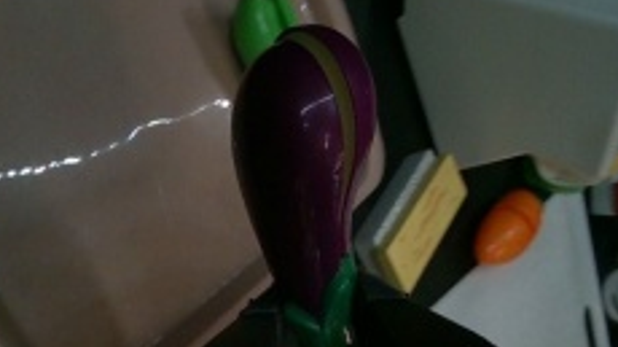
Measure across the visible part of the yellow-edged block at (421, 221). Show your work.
Real span ≈ 4.0 cm
Opposite edges: (383, 200), (444, 234)
Apparent span = sqrt((444 - 383)^2 + (234 - 200)^2) = 70 px
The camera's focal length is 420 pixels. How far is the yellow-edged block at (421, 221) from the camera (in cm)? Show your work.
Distance = focal length * real span / apparent span = 420 * 4.0 / 70 = 24.0 cm
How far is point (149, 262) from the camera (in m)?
0.192
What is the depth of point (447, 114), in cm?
28.2
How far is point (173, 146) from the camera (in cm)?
20.0
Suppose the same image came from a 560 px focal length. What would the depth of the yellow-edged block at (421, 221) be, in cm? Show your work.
Distance = focal length * real span / apparent span = 560 * 4.0 / 70 = 32.0 cm
